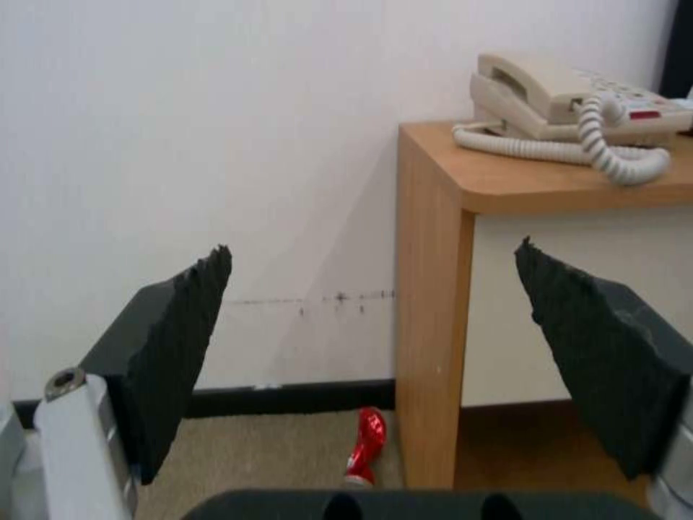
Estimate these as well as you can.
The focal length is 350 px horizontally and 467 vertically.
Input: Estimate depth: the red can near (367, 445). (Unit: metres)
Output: 0.66 m.
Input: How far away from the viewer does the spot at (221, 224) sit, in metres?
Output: 0.63 m.
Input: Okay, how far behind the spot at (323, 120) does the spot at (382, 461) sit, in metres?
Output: 0.10 m.
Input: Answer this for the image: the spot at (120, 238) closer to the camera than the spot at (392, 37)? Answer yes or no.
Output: No.
